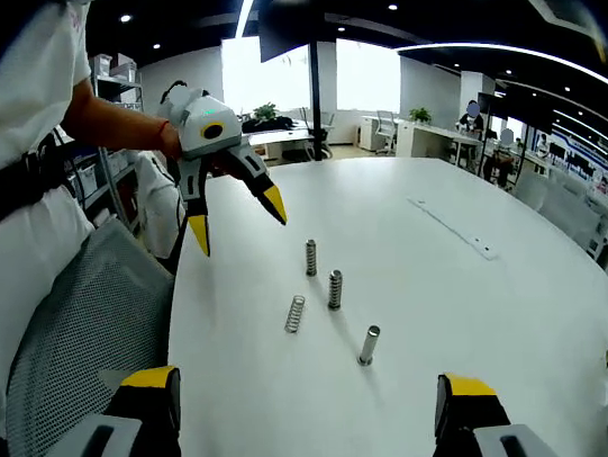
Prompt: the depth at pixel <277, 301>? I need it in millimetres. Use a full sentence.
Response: The z-distance from the camera to pixel <277, 301> is 313 millimetres.

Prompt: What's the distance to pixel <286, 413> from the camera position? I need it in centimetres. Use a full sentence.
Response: Pixel <286, 413> has a depth from the camera of 17.9 centimetres.

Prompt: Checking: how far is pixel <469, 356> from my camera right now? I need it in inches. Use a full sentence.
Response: The camera sees pixel <469, 356> at a depth of 8.4 inches.

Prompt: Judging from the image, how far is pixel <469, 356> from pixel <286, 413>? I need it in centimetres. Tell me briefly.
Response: Straight-line distance, pixel <469, 356> to pixel <286, 413>: 23.0 centimetres.

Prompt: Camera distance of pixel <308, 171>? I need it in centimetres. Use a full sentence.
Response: Pixel <308, 171> is at a depth of 82.6 centimetres.

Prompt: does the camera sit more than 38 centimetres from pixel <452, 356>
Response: no

